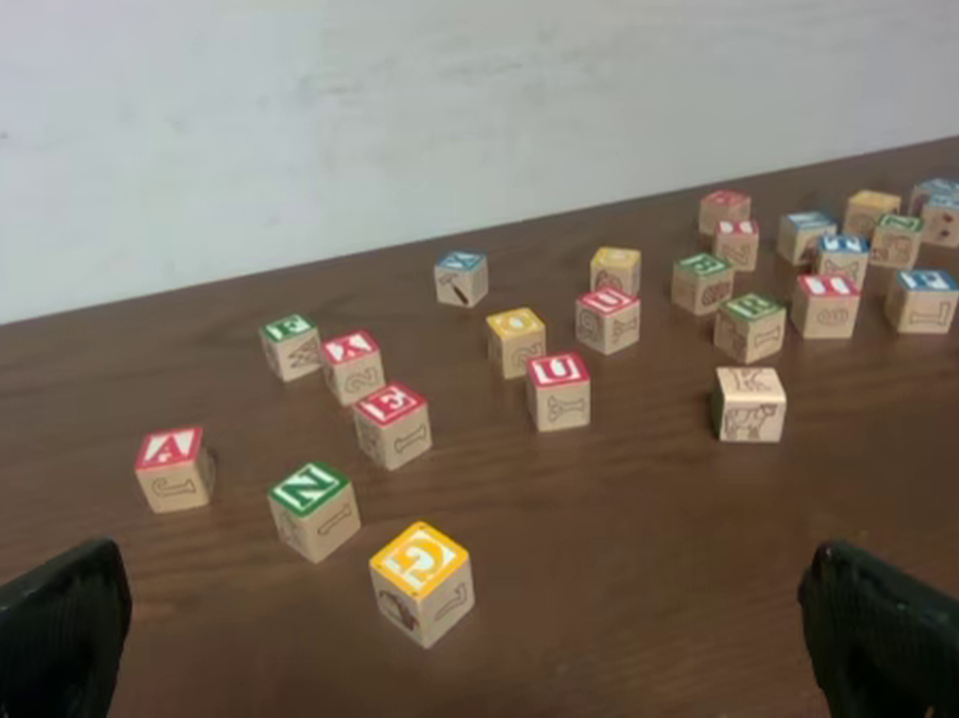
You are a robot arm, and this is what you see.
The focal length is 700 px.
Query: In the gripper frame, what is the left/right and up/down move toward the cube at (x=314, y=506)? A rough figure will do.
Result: Aligning the claw with the cube at (x=314, y=506) in the gripper's own frame takes 6 cm to the left and 13 cm down.
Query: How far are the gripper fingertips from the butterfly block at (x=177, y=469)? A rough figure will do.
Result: Distance is 29 cm.
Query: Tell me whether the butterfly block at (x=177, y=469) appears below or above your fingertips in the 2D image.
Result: The butterfly block at (x=177, y=469) appears above the fingertips in the 2D image.
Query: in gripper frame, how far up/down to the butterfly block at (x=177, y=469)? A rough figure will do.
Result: The up/down offset of the butterfly block at (x=177, y=469) from the tool axis, in gripper coordinates, is 14 cm down.
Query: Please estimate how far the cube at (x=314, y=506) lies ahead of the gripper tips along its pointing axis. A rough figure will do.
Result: About 17 cm, forward only.
